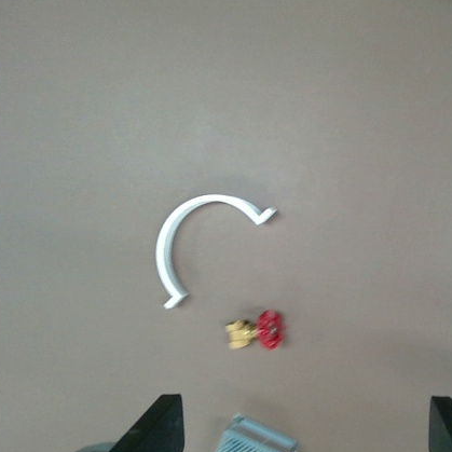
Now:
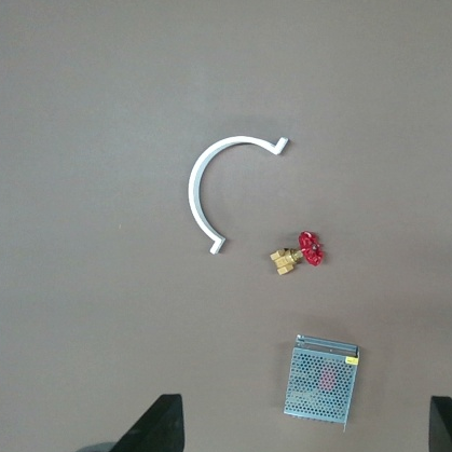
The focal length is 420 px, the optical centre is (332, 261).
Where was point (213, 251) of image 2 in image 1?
[168, 306]
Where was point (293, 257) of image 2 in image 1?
[251, 333]
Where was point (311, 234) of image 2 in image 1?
[275, 314]
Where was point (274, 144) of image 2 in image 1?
[260, 211]
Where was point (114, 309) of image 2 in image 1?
[55, 336]
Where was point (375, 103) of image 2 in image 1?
[375, 195]
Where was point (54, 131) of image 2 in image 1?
[43, 141]
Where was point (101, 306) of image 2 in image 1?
[42, 330]
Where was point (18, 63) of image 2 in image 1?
[26, 67]
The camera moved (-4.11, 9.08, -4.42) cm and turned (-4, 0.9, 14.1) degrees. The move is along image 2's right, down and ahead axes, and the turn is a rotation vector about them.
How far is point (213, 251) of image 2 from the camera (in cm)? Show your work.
In image 1: (168, 306)
Lens distortion: small
With the camera's turn undone = (168, 306) rotated by (4, -0.9, -14.1) degrees = (174, 316)
Disparity in y = 316 - 251 = 65 px
Pixels from centre = 316 - 261 = 55 px
Depth = (focal length * move down - pixels from centre * move ahead) / disparity = (420 * 9.08 - 55 * (-4.42)) / 65 = (3813.6 - (-243.1)) / 65 = 4056.7 / 65 = 62.4 cm
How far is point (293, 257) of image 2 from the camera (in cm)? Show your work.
In image 1: (251, 333)
Lens distortion: small
With the camera's turn undone = (251, 333) rotated by (4, -0.9, -14.1) degrees = (261, 322)
Disparity in y = 322 - 257 = 65 px
Pixels from centre = 322 - 261 = 61 px
Depth = (focal length * move down - pixels from centre * move ahead) / disparity = (420 * 9.08 - 61 * (-4.42)) / 65 = (3813.6 - (-269.62)) / 65 = 4083.22 / 65 = 62.8 cm
